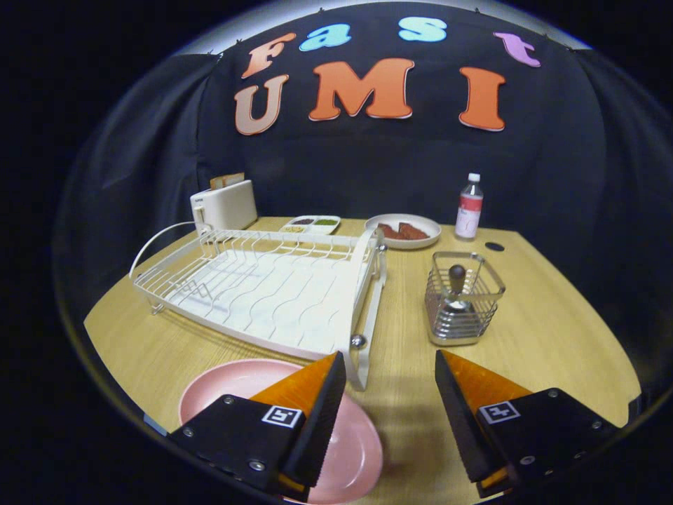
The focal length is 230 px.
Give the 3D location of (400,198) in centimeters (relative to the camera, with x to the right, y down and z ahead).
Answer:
(19.4, -19.5, 68.0)

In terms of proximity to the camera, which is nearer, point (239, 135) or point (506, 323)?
point (506, 323)

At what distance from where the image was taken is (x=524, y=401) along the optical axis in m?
0.05

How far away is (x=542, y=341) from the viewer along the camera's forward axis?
0.18 m

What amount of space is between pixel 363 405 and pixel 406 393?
0.04 meters

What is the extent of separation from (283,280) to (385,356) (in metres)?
0.21

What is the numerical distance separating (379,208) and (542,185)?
56.5cm

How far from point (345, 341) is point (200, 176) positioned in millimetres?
1060

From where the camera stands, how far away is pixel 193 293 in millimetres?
351

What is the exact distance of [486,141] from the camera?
49.7 cm

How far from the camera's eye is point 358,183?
701 millimetres

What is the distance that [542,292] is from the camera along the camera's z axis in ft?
0.88

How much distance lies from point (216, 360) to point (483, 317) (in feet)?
1.06

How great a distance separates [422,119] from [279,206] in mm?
599

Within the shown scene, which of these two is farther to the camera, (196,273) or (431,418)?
(196,273)

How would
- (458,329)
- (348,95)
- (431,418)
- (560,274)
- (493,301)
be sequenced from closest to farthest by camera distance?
(431,418), (493,301), (458,329), (560,274), (348,95)

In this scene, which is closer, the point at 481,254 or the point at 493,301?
the point at 493,301

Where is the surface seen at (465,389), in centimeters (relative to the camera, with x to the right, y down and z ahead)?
(5.5, 7.3, 7.5)

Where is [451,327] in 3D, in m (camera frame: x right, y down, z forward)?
(0.120, 0.093, 0.211)

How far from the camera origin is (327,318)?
0.28 meters

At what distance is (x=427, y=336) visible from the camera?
0.803ft

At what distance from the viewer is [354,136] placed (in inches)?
24.81

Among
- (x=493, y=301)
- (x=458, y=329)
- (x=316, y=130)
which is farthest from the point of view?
(x=316, y=130)
